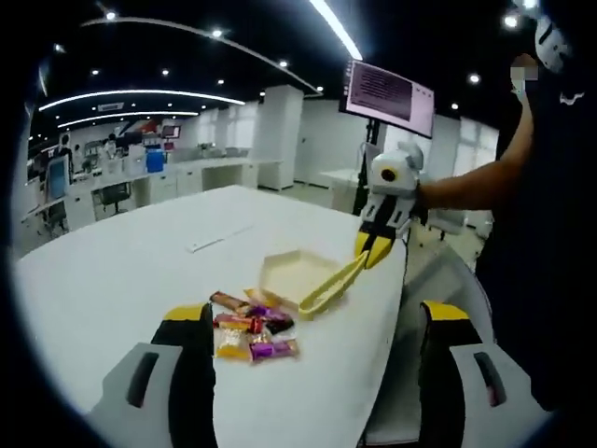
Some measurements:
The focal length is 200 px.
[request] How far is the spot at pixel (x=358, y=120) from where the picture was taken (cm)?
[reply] 445
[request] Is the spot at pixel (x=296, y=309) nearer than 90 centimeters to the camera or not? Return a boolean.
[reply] True
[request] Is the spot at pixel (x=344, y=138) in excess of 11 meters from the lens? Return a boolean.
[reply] False
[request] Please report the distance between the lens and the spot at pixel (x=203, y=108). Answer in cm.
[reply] 549
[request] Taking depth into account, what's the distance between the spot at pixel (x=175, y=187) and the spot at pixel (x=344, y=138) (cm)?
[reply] 406
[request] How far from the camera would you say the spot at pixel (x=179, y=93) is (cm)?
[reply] 368
